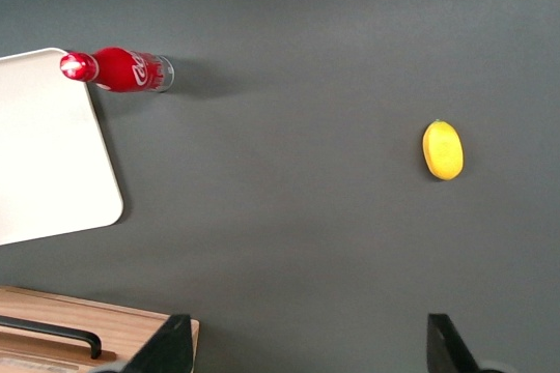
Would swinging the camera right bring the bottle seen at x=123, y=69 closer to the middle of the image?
no
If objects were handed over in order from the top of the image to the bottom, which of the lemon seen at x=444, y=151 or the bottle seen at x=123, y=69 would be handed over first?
the bottle
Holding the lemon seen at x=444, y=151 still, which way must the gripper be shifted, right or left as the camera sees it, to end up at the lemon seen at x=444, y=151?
right
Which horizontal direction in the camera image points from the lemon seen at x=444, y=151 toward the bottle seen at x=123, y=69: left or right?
left
